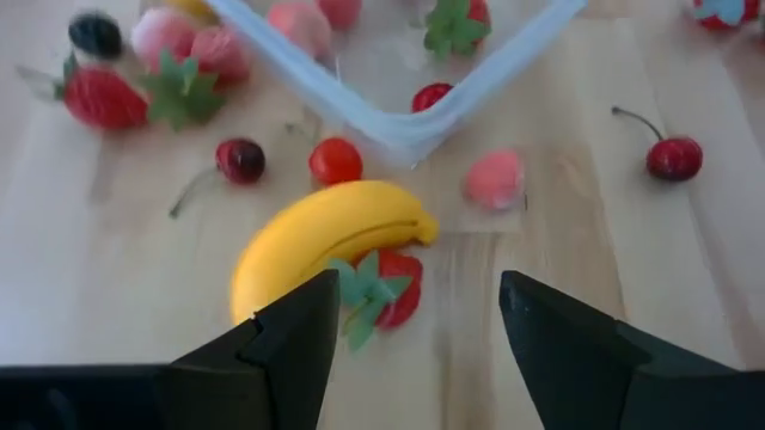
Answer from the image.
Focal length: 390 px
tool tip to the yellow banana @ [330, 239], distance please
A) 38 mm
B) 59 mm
B
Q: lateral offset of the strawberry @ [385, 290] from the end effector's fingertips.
Left by 10 mm
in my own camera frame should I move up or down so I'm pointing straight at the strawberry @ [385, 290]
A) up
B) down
B
